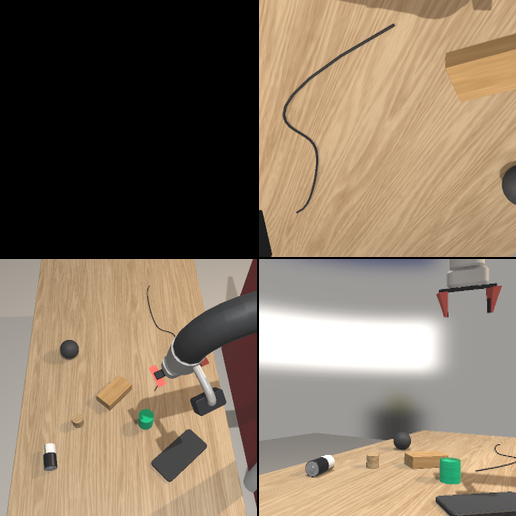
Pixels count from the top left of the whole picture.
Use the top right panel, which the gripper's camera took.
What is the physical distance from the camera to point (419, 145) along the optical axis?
0.566 m

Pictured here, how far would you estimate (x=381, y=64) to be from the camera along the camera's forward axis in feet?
1.551

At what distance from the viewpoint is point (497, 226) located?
27.21 inches

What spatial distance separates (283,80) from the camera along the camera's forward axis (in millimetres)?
514

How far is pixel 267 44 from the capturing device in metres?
0.476

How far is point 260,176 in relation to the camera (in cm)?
67.6

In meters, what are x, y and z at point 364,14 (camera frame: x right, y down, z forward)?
(-0.023, -0.118, 0.427)

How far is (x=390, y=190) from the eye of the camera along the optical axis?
0.655 meters

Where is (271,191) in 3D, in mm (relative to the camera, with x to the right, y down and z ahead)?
(-189, 102, 704)

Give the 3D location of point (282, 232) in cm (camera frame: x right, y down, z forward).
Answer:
(-19.6, 19.5, 80.6)

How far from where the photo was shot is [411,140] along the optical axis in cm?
56.1

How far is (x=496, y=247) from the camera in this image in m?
0.742
